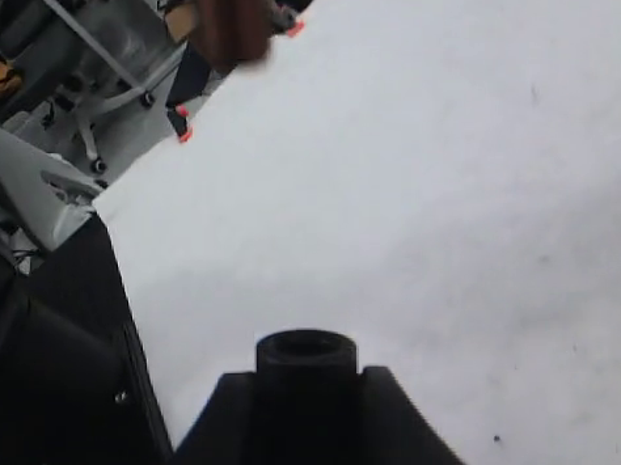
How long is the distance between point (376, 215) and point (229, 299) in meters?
0.118

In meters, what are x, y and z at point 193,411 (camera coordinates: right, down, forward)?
(-0.073, 0.112, 0.402)

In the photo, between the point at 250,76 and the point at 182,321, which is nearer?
the point at 182,321

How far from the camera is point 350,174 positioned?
0.455 m

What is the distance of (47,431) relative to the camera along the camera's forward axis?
0.405 metres

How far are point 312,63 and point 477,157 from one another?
0.230 meters

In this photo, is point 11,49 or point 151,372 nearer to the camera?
point 151,372

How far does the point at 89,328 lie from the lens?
0.521 metres

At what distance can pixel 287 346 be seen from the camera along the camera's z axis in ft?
0.375

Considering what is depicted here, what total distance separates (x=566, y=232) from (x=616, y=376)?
0.082 m

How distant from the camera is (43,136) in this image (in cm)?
285.9

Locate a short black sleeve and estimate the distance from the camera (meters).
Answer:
(307,438), 0.102 meters

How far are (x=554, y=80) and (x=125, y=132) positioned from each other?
2.387 metres

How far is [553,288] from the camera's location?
32.0 cm

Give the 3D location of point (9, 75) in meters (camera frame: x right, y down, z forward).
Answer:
(-1.075, -0.562, 2.287)

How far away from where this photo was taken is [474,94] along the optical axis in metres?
0.433

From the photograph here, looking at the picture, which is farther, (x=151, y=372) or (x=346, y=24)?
(x=346, y=24)

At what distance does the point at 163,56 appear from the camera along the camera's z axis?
9.086ft
